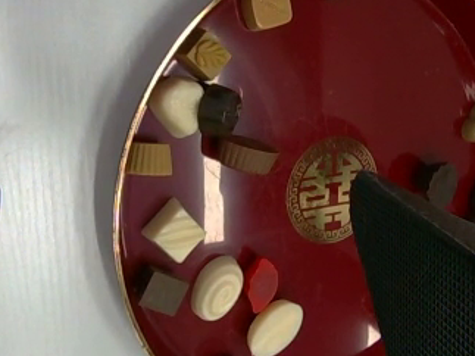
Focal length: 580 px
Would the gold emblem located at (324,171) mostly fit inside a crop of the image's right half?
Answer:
yes
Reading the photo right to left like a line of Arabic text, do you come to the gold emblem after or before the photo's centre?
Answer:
before
